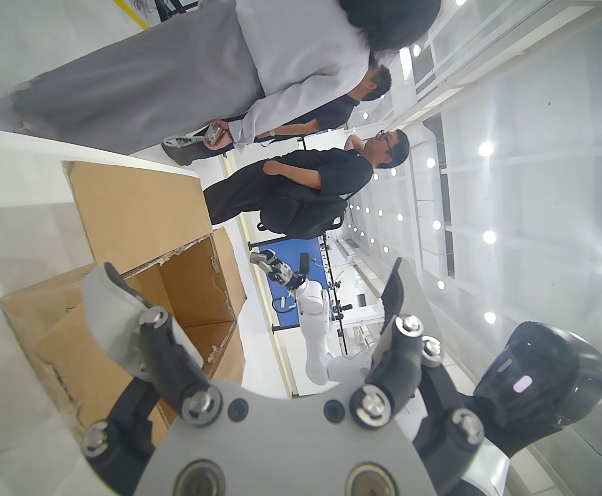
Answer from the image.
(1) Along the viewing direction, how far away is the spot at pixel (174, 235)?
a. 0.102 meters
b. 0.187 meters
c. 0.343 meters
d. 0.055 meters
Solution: c
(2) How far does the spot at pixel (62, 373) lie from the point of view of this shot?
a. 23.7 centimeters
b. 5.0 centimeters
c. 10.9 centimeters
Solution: a
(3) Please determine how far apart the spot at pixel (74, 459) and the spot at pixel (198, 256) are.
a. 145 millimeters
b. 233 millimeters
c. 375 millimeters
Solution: c
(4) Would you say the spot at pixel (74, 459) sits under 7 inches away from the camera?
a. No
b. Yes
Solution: a
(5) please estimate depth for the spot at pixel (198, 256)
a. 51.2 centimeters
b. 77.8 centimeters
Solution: a
